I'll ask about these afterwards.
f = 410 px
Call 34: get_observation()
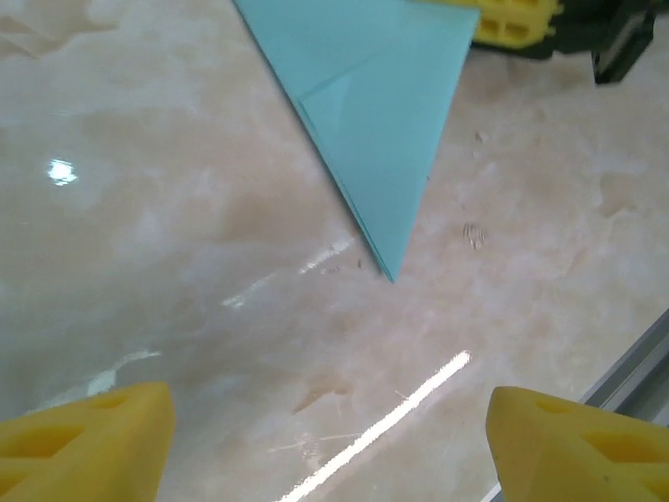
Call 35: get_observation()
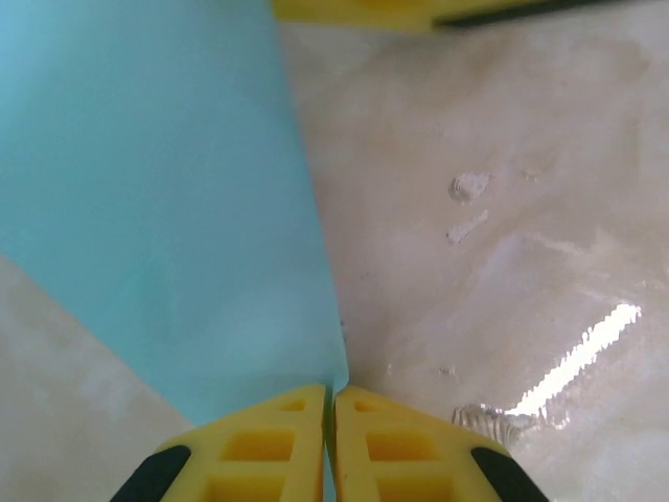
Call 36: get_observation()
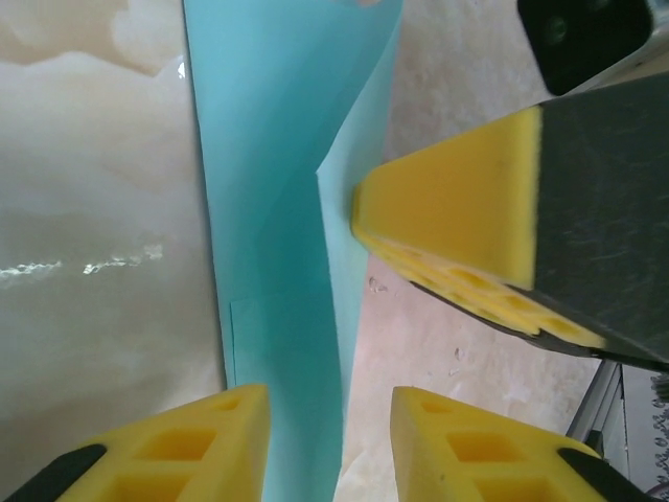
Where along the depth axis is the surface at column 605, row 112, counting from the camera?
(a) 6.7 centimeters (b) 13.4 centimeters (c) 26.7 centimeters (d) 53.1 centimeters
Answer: (a) 6.7 centimeters
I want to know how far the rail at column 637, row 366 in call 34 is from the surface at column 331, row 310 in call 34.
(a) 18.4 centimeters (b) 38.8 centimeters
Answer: (a) 18.4 centimeters
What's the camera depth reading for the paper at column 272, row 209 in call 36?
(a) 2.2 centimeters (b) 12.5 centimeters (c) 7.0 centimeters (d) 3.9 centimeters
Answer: (b) 12.5 centimeters
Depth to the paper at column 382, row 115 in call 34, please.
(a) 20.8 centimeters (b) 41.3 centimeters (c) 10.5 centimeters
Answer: (a) 20.8 centimeters
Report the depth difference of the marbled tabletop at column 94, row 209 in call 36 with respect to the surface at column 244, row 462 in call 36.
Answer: 2.1 centimeters
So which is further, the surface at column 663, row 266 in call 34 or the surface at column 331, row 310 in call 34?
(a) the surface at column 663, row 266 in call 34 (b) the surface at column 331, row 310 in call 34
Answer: (a) the surface at column 663, row 266 in call 34
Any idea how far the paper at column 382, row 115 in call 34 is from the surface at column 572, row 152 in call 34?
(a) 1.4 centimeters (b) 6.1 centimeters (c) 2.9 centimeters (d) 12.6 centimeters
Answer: (d) 12.6 centimeters
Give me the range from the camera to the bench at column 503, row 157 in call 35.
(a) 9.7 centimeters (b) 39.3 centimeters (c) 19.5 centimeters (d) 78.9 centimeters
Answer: (a) 9.7 centimeters
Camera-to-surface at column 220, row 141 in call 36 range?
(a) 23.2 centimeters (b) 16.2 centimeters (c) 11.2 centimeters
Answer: (c) 11.2 centimeters
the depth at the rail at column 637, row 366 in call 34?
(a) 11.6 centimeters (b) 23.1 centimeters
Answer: (b) 23.1 centimeters
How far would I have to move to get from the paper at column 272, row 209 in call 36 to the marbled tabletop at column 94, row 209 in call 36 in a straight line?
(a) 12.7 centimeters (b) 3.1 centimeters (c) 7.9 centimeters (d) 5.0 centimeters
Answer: (d) 5.0 centimeters
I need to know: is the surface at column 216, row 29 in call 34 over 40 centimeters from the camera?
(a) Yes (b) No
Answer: (b) No
